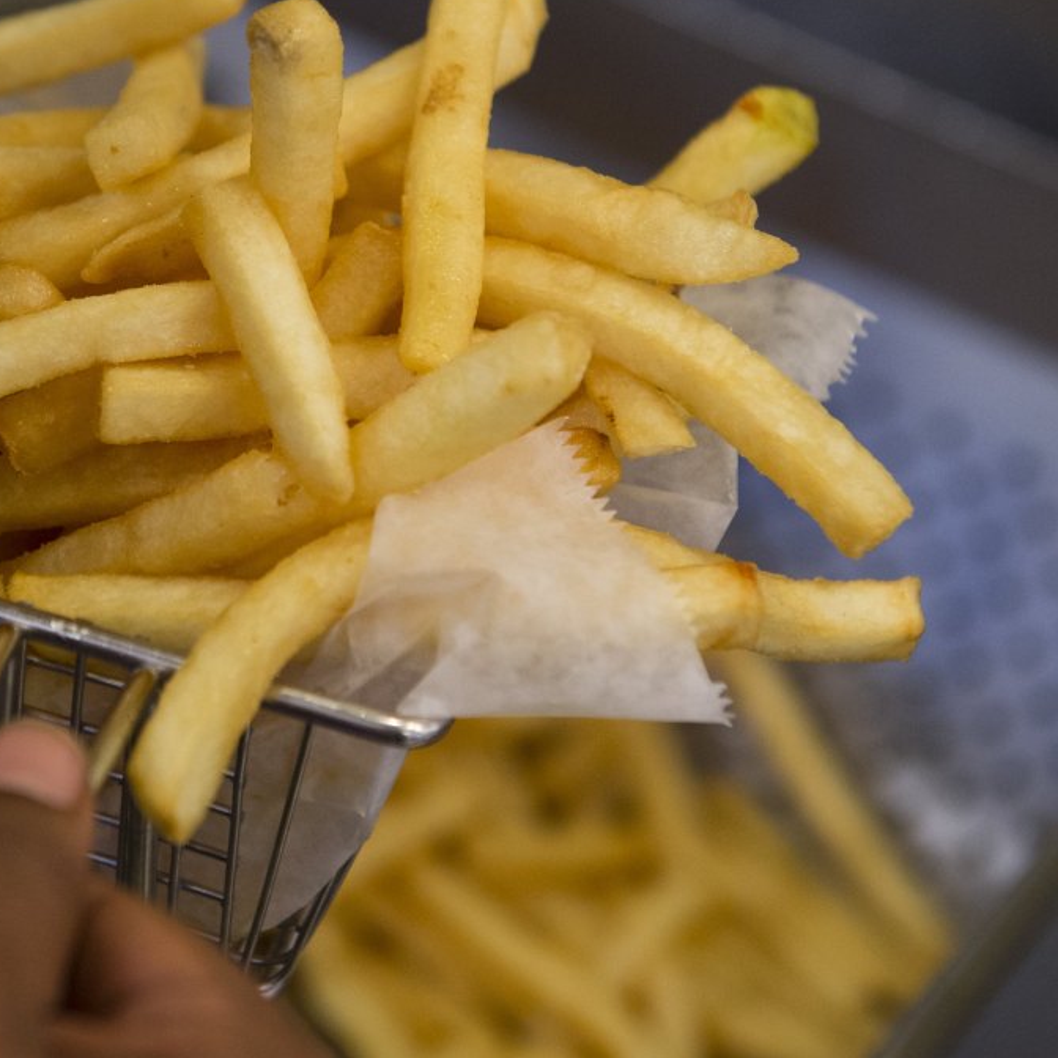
Q1. How wide is the french fry with green tip at (745, 147) from the gripper's point of view? Use millimetres. Return JSON.
A1. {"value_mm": 13}

